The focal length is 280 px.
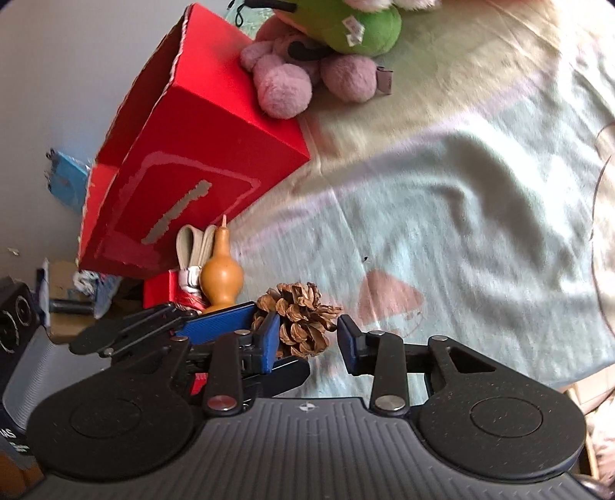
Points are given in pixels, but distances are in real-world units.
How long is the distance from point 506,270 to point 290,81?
0.176 metres

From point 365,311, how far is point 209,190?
16.0 cm

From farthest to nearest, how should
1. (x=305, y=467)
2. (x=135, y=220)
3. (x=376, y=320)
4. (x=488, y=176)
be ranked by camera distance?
(x=135, y=220) → (x=376, y=320) → (x=488, y=176) → (x=305, y=467)

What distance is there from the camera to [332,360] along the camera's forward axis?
18.3cm

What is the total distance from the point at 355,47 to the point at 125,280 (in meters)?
0.681

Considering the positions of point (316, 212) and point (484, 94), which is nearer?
point (484, 94)

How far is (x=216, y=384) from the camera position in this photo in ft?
0.201

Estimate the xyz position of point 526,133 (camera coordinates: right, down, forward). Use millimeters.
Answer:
(130, -69, 124)

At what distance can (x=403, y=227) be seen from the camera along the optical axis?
0.171 meters

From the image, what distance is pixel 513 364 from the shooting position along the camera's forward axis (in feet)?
0.375

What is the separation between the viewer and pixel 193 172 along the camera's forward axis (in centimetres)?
20.5

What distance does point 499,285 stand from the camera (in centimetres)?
12.8

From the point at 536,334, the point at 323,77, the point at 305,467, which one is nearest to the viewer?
the point at 305,467

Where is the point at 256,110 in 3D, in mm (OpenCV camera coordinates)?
(-38, -102, 194)

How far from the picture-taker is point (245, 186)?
0.791 ft

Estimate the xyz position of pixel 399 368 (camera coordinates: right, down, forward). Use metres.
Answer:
(0.025, 0.032, 0.070)

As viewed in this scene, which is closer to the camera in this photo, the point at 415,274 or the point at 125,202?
the point at 415,274

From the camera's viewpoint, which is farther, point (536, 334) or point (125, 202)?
point (125, 202)

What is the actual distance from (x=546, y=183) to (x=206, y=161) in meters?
0.227

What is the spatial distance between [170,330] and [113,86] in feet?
2.603

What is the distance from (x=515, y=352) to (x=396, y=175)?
5.18 inches

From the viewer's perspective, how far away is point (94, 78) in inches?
20.30

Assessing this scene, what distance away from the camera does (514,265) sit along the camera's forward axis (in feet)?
0.408
